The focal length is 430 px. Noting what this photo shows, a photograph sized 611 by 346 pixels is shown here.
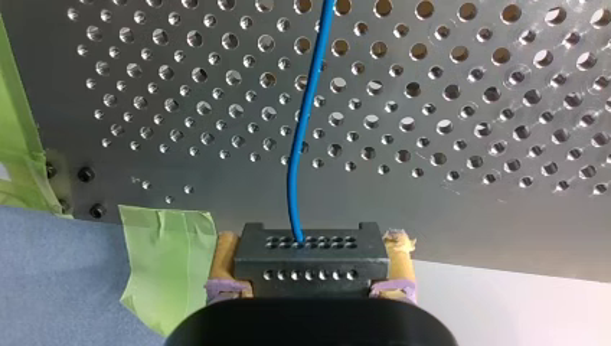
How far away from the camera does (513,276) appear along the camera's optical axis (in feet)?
0.936

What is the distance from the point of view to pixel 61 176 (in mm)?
304

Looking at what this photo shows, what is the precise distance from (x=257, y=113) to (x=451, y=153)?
0.114m

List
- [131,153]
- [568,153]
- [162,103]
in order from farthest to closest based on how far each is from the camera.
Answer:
[131,153], [162,103], [568,153]

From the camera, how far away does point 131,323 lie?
1.259 ft

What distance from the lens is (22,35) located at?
25.3 cm

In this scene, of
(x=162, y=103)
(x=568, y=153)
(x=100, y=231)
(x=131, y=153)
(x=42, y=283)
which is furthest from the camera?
(x=42, y=283)

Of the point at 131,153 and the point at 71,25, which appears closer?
the point at 71,25

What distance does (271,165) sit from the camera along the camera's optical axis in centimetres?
27.1

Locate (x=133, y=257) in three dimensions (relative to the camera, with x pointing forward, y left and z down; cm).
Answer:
(33.2, 13.3, 5.5)

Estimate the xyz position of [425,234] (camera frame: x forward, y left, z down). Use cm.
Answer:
(27.9, -7.6, 3.2)

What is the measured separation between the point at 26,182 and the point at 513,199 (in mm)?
330

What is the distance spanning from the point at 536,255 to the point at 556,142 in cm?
7.8

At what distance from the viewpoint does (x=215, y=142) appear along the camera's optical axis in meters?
0.270

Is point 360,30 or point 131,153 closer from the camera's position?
point 360,30

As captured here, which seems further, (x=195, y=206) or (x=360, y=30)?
(x=195, y=206)

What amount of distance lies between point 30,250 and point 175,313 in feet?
0.476

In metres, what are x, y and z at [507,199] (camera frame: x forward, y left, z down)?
(0.256, -0.118, 0.009)

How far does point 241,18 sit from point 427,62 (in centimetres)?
9.9

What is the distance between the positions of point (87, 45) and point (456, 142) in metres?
0.217

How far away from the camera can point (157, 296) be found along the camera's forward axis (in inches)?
12.86

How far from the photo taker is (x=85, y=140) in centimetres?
28.5

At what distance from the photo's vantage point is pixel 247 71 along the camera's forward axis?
9.53 inches
